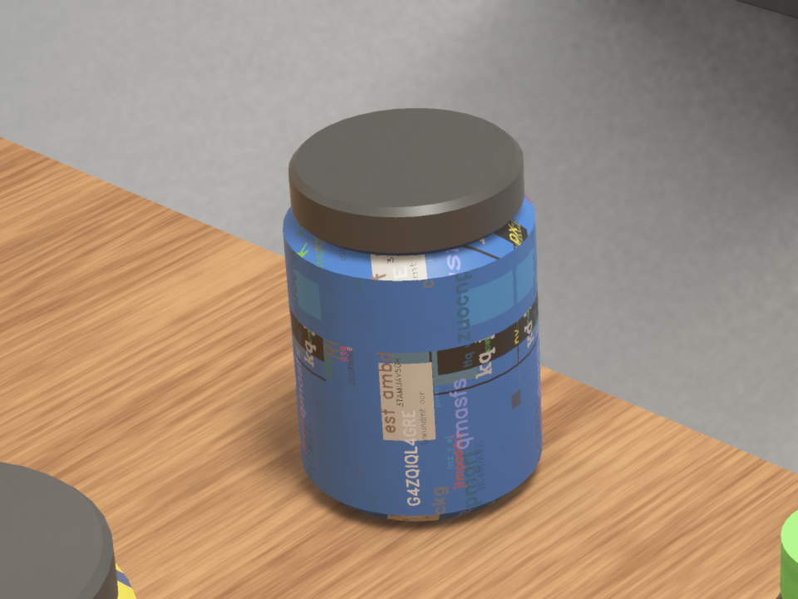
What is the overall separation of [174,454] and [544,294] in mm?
1578

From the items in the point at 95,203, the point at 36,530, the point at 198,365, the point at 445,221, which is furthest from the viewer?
the point at 95,203

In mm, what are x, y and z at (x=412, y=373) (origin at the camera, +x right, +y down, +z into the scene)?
(4, 21, 753)

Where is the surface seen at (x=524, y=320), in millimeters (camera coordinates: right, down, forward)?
(36, 6, 767)

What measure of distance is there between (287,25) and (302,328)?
2.19 meters

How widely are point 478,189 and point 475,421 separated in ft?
0.23

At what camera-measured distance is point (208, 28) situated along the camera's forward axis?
2.93 metres

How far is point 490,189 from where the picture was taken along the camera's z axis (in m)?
0.74

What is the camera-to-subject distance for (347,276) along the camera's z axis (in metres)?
0.74

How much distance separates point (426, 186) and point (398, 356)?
0.05 m

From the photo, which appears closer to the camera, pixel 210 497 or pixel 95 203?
pixel 210 497

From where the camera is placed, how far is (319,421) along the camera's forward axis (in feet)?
2.55

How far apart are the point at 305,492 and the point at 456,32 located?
6.951 feet

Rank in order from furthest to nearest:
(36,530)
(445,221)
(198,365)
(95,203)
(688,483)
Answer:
(95,203)
(198,365)
(688,483)
(445,221)
(36,530)

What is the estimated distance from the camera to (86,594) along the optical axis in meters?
0.57

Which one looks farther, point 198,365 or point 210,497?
point 198,365

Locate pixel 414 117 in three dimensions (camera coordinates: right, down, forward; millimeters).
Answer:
(4, -52, 781)

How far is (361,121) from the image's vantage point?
781mm

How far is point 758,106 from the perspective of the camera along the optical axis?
2.70 m

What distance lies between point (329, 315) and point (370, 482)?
0.05 meters

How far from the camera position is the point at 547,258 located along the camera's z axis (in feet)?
8.02

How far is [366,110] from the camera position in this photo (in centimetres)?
273.4
